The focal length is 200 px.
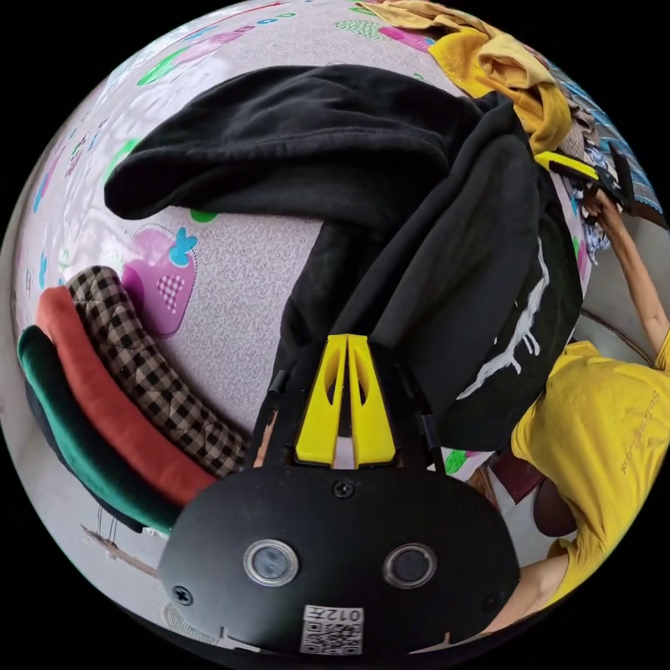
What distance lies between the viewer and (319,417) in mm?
73

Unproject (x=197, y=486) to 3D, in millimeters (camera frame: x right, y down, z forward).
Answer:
(-153, 159, 144)

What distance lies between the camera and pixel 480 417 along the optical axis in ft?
1.061

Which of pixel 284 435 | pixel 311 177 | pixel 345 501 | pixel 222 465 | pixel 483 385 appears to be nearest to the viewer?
pixel 345 501

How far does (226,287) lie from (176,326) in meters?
0.088

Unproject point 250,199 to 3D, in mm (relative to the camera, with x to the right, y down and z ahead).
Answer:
(-82, -133, 146)

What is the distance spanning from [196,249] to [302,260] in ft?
0.403

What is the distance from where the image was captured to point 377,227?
16.2cm

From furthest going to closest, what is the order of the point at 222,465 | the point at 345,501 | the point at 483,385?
the point at 483,385 → the point at 222,465 → the point at 345,501

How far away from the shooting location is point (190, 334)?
0.201m

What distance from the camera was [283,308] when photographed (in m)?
0.208

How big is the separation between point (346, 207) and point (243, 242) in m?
0.111

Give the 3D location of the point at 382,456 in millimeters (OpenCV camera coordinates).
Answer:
(16, 40, 61)

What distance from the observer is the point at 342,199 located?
0.147 meters

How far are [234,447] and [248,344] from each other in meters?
0.138

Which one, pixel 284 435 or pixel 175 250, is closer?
pixel 284 435

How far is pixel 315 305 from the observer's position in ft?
0.625

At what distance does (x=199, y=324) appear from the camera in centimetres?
19.9

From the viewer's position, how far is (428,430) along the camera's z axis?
0.223 feet

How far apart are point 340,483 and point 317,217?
0.190 m

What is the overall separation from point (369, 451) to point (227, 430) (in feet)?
0.790

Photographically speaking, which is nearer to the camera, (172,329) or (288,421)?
(288,421)

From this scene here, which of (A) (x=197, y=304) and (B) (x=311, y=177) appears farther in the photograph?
(A) (x=197, y=304)
